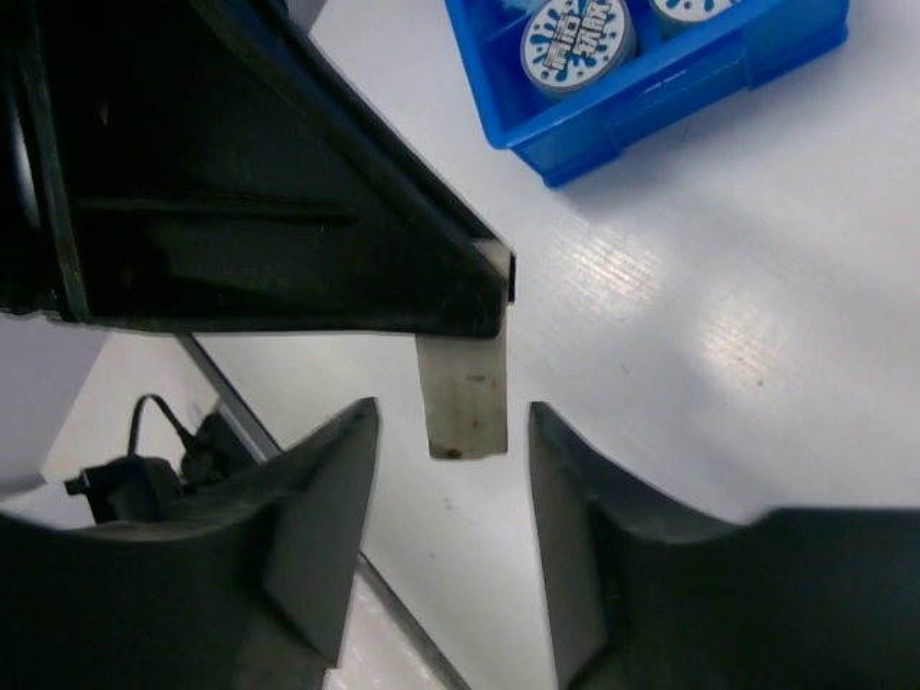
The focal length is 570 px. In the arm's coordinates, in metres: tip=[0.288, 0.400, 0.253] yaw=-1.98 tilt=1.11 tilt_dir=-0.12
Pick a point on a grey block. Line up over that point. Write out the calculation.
Grey block: pixel (463, 385)
Going straight down, the gripper lands at: (450, 413)
Gap right in the image ≈ 0.011 m
Gap up in the image ≈ 0.006 m
Image right, in the arm's axes = (cos(yaw), sin(yaw)) = (cos(-1.98), sin(-1.98)) = (-0.398, -0.917)
Image up, in the arm's axes = (-sin(yaw), cos(yaw)) = (0.917, -0.398)
Move = gap right × image right + gap up × image up = 0.011 × (-0.398, -0.917) + 0.006 × (0.917, -0.398) = (0.001, -0.012) m
Target = tip + move = (0.288, 0.400) + (0.001, -0.012) = (0.289, 0.388) m
Length of the move = √(0.001² + (-0.012)²) = 0.012 m
Lined up already (within 0.02 m)? 0.012 < 0.02, so yes
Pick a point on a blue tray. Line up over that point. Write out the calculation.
Blue tray: pixel (676, 86)
Going straight down, the gripper lands at: (450, 413)
Gap right in the image ≈ 0.035 m
Gap up in the image ≈ 0.178 m
Image right, in the arm's axes = (cos(yaw), sin(yaw)) = (cos(-1.98), sin(-1.98)) = (-0.398, -0.917)
Image up, in the arm's axes = (-sin(yaw), cos(yaw)) = (0.917, -0.398)
Move = gap right × image right + gap up × image up = 0.035 × (-0.398, -0.917) + 0.178 × (0.917, -0.398) = (0.149, -0.103) m
Target = tip + move = (0.288, 0.400) + (0.149, -0.103) = (0.437, 0.297) m
Length of the move = √(0.149² + (-0.103)²) = 0.181 m
Lined up already (within 0.02 m)? 0.181 ≥ 0.02, so no
